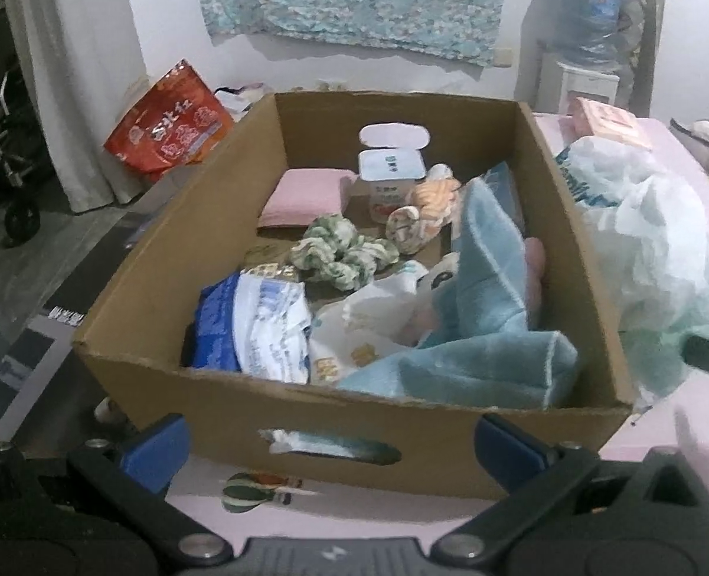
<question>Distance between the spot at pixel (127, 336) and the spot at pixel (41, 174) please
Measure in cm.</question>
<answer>182.9 cm</answer>
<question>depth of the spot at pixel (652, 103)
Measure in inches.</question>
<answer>61.0 in</answer>
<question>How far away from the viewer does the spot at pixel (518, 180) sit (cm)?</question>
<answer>42.2 cm</answer>
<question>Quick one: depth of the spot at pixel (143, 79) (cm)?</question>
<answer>125.9 cm</answer>
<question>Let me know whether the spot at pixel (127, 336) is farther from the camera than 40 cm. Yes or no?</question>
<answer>no</answer>
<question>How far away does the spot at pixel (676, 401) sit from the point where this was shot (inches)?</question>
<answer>11.7 in</answer>
